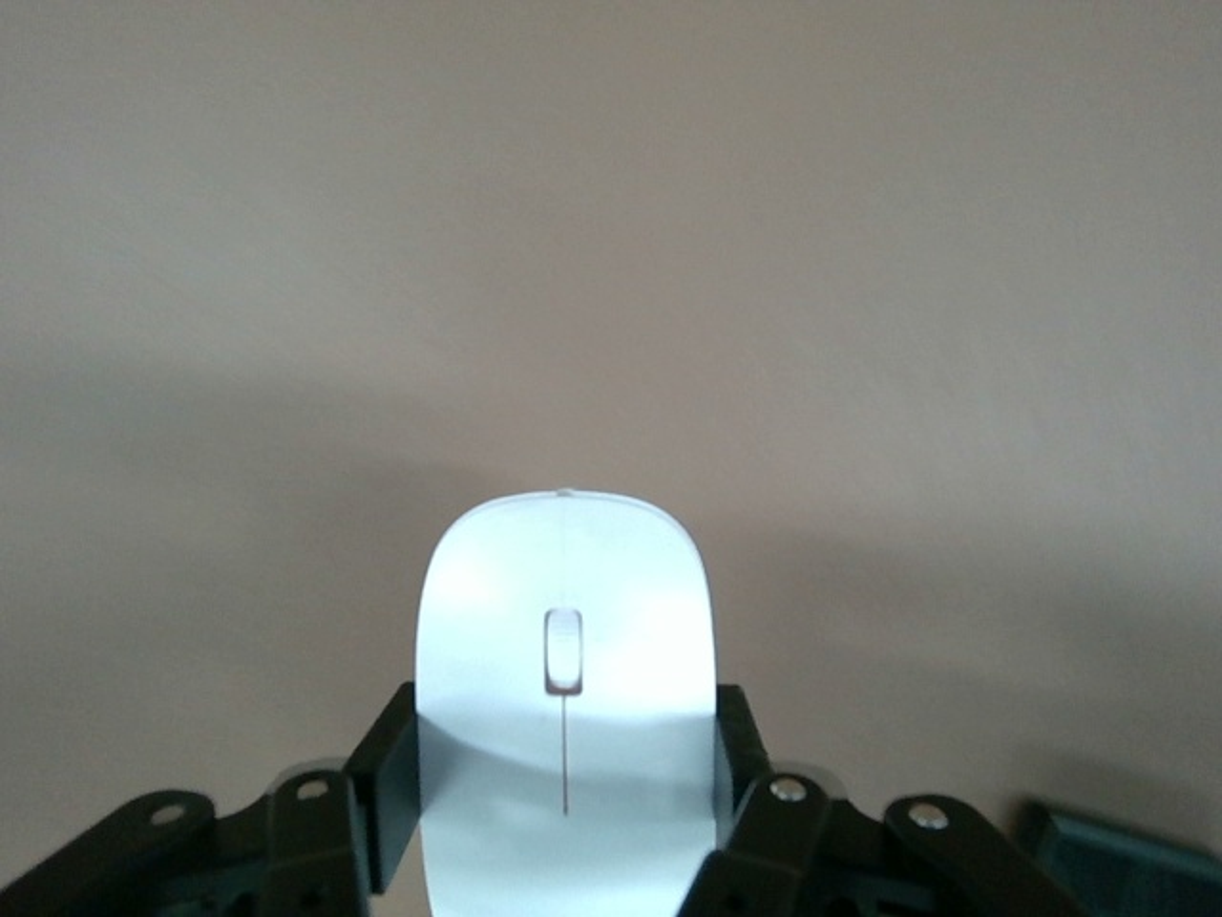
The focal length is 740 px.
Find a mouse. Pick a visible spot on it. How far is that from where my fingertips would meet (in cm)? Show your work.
Where the fingertips would meet: at (570, 746), depth: about 16.4 cm
Mouse: at (566, 660), depth: about 13.8 cm
Ahead = object depth - fingertip depth = 13.8 - 16.4 = -2.6 cm
Right of the fingertips: about 0.1 cm
Down from the fingertips: about -2.6 cm
Distance = sqrt(ahead^2 + right^2 + down^2) = sqrt((-2.6)^2 + 0.1^2 + (-2.6)^2) = 3.7 cm
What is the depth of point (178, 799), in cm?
10.8
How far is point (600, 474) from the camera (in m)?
0.258
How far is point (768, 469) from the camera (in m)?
0.257
